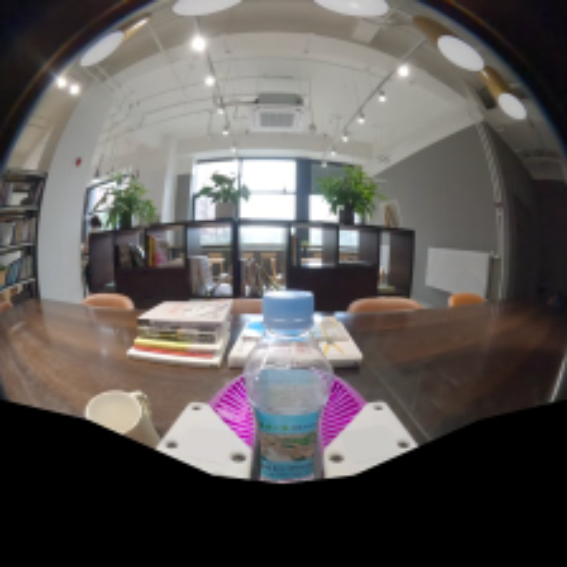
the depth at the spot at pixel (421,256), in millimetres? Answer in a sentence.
Along the camera's viewing axis, the spot at pixel (421,256) is 3890 millimetres out.

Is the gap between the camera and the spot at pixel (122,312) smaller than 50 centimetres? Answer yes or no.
no

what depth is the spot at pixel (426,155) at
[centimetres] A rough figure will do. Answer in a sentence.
Relative to the camera, the spot at pixel (426,155) sits at a depth of 320 centimetres.

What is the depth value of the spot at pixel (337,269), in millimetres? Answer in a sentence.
The camera is separated from the spot at pixel (337,269) by 1684 millimetres.

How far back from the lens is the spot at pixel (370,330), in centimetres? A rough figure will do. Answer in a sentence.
From the viewpoint of this photo, the spot at pixel (370,330) is 66 centimetres away.

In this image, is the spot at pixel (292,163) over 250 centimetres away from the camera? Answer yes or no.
yes

